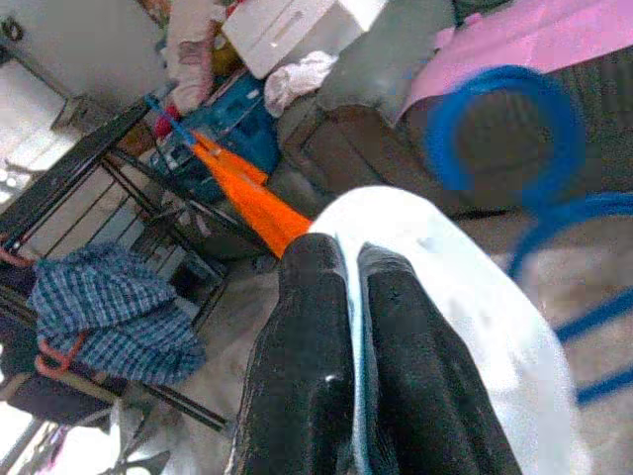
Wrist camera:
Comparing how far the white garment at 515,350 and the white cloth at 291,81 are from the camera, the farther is the white cloth.
